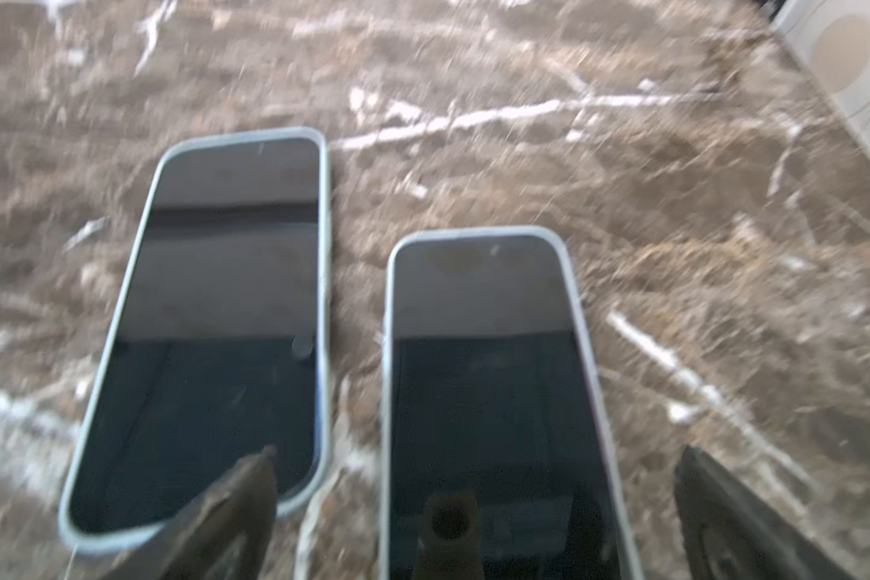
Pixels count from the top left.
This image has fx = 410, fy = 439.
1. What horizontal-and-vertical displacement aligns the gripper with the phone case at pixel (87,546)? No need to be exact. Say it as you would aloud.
Left by eleven centimetres, down by four centimetres.
